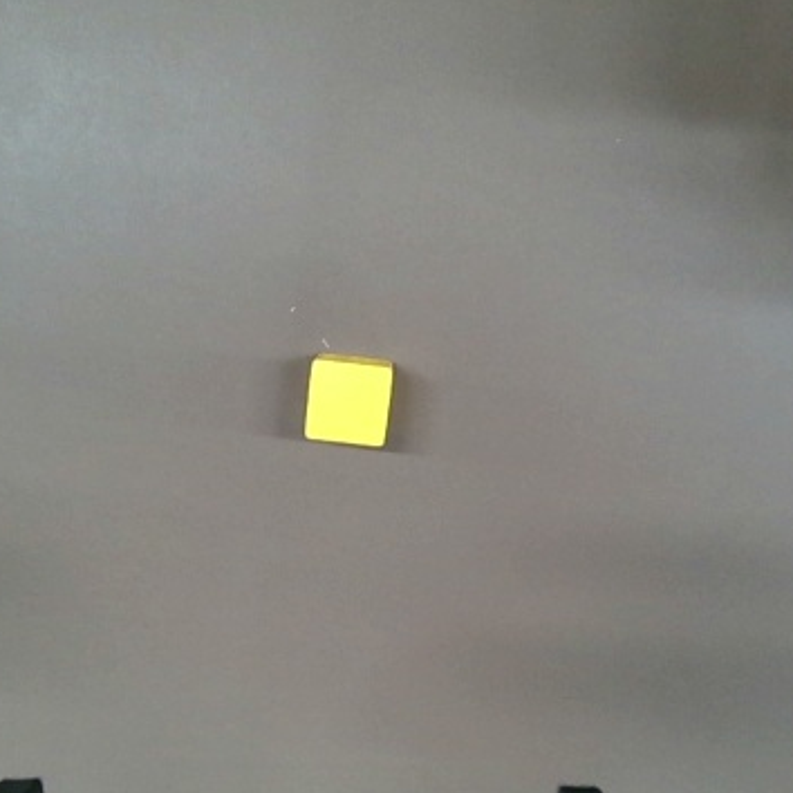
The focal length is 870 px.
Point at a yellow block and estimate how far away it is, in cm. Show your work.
Location: (348, 399)
Endpoints: (344, 441), (354, 357)
Size in the image = √((354 − 344)² + (441 − 357)²) = 85 px
Real size ≈ 5.2 cm
Depth = focal length × real size / size in the image = 870 × 5.2 / 85 = 53.2 cm
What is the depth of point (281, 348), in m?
0.57
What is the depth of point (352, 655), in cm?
62.2
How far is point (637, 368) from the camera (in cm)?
56.8
